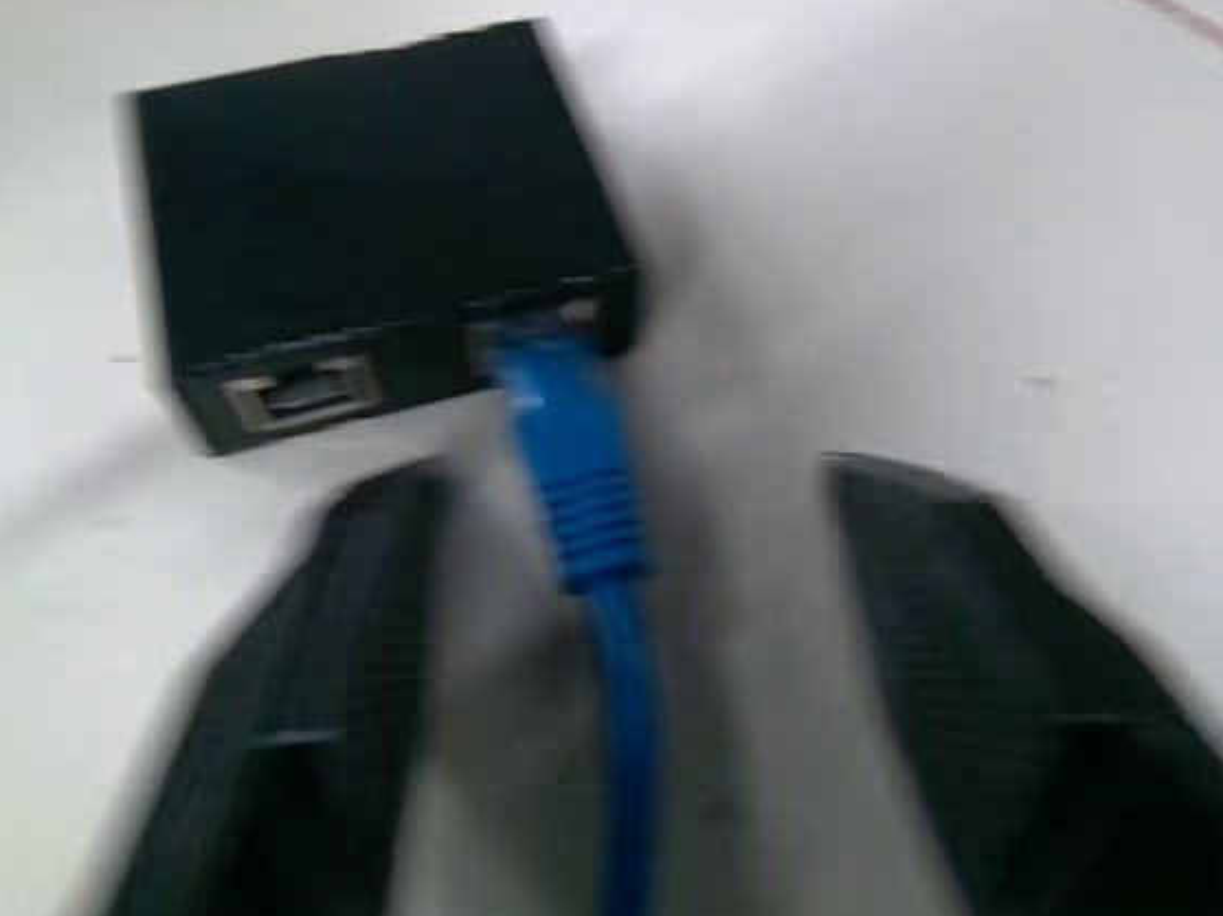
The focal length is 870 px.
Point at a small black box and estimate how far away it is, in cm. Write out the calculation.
Pixel: (354, 209)
Edge pixels: (156, 277), (603, 193)
Apparent size = √((603 - 156)² + (277 - 193)²) = 455 px
Physical size ≈ 5.2 cm
Distance = focal length × physical size / apparent size = 870 × 5.2 / 455 = 9.9 cm
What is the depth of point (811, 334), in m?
0.115
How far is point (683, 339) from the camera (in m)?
0.114
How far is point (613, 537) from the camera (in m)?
0.085
